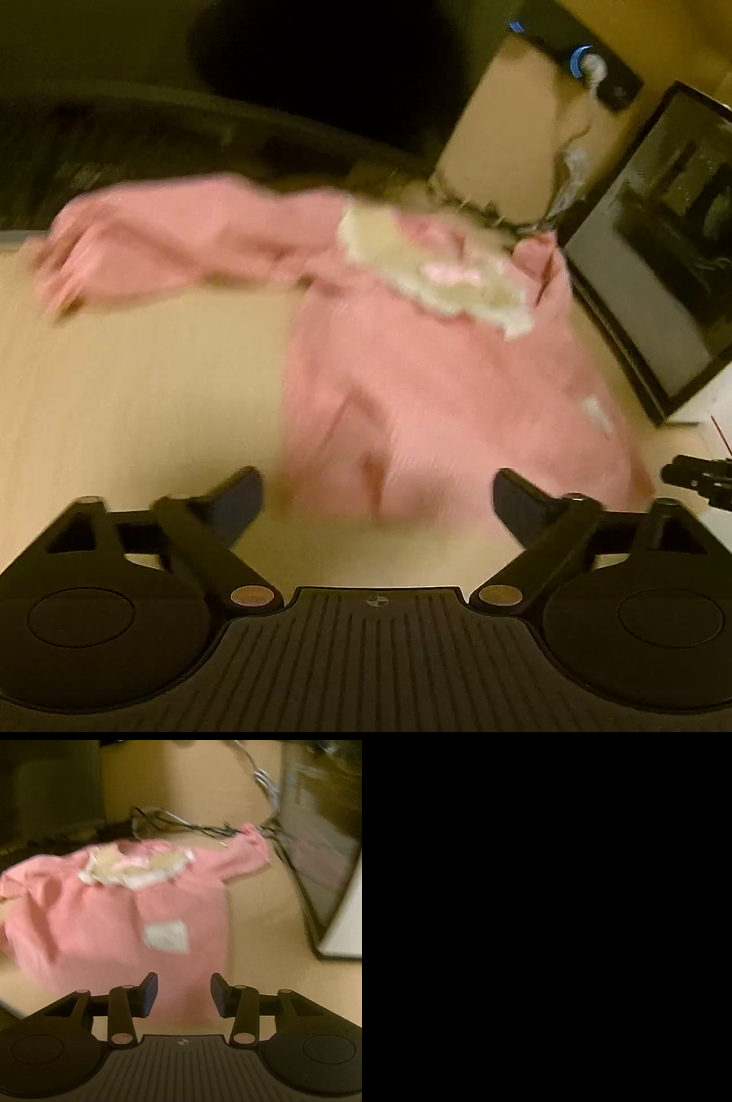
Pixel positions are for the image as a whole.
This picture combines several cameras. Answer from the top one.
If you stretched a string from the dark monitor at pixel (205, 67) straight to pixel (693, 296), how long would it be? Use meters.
0.595 meters
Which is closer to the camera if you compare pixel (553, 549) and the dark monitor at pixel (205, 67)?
pixel (553, 549)
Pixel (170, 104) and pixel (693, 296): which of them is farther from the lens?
pixel (693, 296)
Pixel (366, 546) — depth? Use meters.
0.202 meters
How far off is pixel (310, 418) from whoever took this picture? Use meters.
0.241 meters
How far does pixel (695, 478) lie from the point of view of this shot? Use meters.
0.316 meters
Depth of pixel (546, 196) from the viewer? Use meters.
0.629 meters
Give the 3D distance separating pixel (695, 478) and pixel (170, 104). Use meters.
0.572 meters
